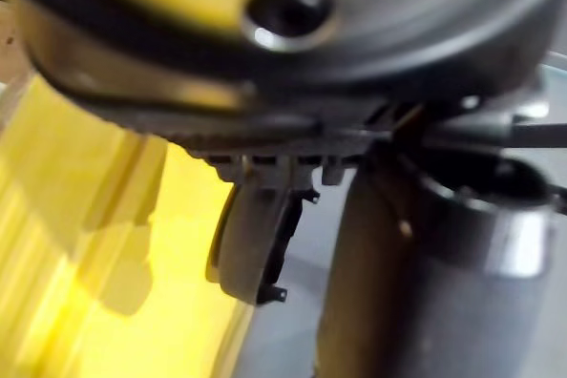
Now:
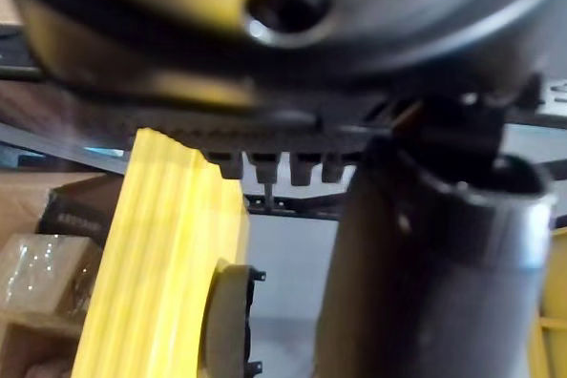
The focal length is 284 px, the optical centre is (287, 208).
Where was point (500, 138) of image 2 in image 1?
on the gripper
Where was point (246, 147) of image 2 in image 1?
on the gripper
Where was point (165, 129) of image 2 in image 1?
on the gripper
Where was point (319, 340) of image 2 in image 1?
on the gripper
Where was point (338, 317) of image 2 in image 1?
on the gripper
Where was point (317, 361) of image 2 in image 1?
on the gripper
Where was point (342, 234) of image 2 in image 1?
on the gripper
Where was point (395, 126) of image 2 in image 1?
on the gripper
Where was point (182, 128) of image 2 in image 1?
on the gripper
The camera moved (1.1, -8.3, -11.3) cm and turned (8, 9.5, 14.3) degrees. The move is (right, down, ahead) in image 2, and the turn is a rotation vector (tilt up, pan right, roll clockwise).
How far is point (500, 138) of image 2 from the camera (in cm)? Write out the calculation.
Match in image 1: it moves with the camera, so can't triangulate
Estimated depth ≈ 4.7 cm
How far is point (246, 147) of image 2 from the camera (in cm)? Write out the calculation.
Match in image 1: it moves with the camera, so can't triangulate
Estimated depth ≈ 7.7 cm
